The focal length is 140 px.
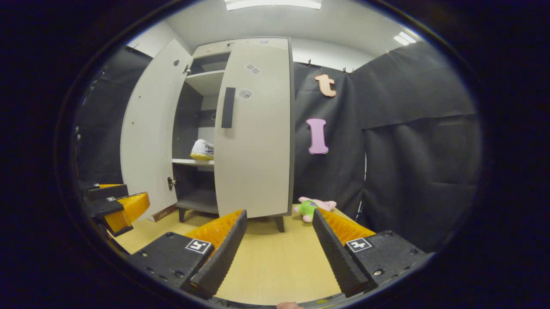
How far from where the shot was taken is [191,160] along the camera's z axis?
46.9 centimetres

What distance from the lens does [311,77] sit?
1.026 metres

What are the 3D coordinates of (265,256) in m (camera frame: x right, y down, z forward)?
(-0.035, 0.370, 0.342)

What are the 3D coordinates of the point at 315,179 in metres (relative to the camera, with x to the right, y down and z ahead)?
(0.302, 0.190, 1.022)

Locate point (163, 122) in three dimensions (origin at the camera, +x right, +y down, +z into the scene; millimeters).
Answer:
(-442, -156, 390)

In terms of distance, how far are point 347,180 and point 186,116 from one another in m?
1.251

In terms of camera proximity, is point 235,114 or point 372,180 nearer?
point 235,114

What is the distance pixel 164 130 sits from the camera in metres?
0.402

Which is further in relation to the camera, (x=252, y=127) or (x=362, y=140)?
(x=362, y=140)

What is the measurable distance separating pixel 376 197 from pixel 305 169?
67.3cm

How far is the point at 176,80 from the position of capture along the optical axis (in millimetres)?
390

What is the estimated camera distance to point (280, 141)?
18.81 inches

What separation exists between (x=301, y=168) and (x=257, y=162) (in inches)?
24.05

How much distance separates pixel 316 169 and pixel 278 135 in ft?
2.126

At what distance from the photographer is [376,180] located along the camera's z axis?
88.4cm

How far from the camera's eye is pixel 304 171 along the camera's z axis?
3.316 feet

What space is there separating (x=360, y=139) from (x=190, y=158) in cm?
125.8

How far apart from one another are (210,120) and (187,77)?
338 mm

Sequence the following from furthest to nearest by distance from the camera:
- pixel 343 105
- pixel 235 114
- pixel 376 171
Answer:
pixel 343 105 > pixel 376 171 > pixel 235 114

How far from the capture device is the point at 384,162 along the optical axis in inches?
31.66

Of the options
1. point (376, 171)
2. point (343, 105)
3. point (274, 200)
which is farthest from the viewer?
point (343, 105)

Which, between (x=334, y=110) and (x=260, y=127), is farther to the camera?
(x=334, y=110)

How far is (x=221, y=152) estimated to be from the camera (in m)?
0.410
